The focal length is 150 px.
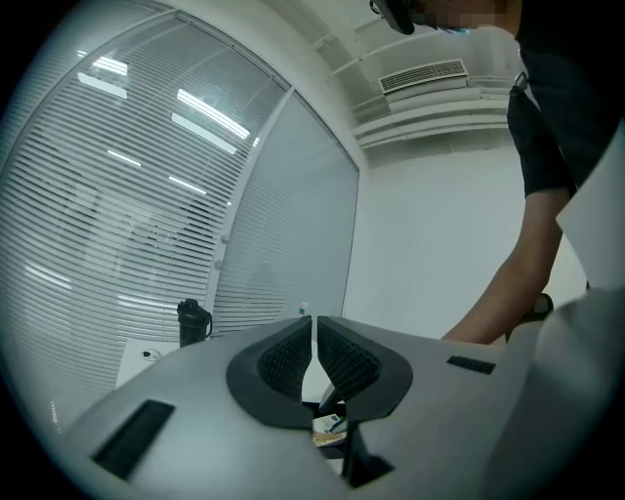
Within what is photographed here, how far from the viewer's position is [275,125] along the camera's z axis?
670 millimetres

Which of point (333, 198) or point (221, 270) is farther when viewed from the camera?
point (333, 198)

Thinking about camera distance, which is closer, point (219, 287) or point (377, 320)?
point (219, 287)

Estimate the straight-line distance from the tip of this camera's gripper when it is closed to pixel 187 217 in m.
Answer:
0.58

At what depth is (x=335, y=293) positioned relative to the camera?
115.6cm

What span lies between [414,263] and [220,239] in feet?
4.37

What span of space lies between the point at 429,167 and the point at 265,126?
149.9 centimetres

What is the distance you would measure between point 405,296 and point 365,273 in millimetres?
398

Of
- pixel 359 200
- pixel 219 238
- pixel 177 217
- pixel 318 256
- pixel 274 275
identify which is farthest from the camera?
pixel 359 200

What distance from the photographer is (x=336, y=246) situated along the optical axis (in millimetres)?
1133

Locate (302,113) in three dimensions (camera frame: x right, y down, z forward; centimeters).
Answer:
(-8.0, -91.2, 80.8)

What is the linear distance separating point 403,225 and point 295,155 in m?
1.06

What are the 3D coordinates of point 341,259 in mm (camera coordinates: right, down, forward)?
(226, 107, 1198)

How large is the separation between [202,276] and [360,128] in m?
1.83

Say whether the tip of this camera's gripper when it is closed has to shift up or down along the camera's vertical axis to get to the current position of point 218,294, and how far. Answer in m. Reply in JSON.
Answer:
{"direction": "down", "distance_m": 0.140}

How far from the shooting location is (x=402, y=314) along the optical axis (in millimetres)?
1028

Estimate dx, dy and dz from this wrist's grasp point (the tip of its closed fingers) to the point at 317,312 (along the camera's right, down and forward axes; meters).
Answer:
(0.020, 0.412, 0.880)

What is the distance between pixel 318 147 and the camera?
3.079 ft

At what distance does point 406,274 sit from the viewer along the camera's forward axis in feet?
3.58

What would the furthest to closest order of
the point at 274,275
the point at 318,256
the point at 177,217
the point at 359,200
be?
1. the point at 359,200
2. the point at 318,256
3. the point at 274,275
4. the point at 177,217

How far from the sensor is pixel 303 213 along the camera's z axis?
0.85m

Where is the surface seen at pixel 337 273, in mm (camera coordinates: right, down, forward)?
(189, 222, 1163)

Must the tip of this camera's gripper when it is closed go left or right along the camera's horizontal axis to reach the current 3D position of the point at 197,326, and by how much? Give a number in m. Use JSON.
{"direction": "left", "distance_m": 0.302}

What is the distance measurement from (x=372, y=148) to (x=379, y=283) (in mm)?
1616

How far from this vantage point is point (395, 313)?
1061 millimetres

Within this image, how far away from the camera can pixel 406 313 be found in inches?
39.86

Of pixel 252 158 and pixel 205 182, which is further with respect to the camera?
pixel 252 158
